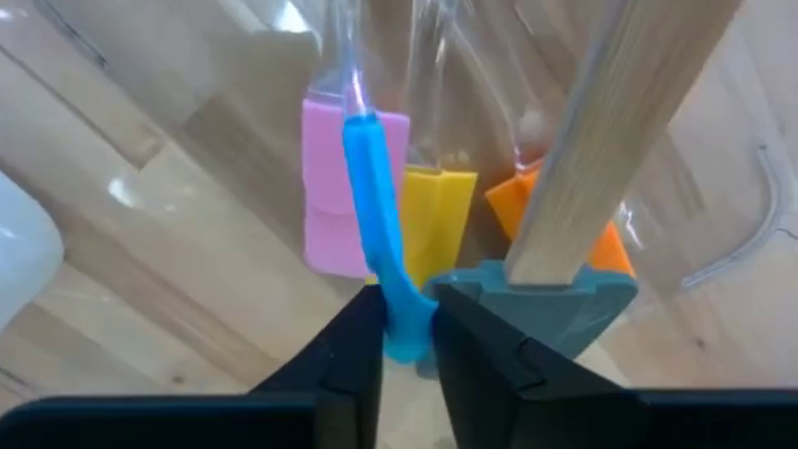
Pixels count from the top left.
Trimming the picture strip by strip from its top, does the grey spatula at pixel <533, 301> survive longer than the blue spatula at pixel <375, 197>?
yes

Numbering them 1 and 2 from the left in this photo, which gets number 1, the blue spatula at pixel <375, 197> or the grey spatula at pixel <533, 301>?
the blue spatula

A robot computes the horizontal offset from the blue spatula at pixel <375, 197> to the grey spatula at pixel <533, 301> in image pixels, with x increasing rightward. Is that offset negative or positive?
positive

